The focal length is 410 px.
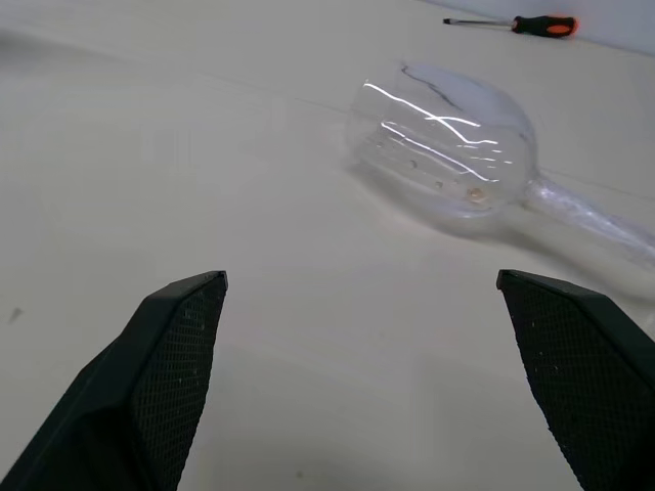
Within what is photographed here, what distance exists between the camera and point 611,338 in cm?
6.6

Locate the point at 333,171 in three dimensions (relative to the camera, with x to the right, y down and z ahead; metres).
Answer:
(0.009, -0.048, 0.259)

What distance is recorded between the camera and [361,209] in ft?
0.78

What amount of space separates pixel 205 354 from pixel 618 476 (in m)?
0.08

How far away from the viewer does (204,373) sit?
0.08 meters

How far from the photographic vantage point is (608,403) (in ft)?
0.21

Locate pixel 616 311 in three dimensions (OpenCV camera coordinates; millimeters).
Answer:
(54, 12, 72)

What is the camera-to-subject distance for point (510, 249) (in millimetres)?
217

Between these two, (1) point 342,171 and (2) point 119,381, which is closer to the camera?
(2) point 119,381

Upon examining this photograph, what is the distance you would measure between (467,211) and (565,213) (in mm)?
51

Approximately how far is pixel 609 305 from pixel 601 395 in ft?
0.06

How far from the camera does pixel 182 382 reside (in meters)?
0.07

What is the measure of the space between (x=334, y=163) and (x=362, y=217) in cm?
5.2

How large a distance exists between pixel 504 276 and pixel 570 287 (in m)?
0.02

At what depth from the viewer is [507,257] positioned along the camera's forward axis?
0.21m

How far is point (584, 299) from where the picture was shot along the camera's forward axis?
0.07 meters

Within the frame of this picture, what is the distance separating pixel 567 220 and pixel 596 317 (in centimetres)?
17.1

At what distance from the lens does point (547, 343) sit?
0.267 ft

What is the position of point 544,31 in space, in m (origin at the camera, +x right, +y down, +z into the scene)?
(0.286, -0.272, 0.499)

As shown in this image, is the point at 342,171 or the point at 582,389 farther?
the point at 342,171

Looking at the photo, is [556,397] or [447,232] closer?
[556,397]
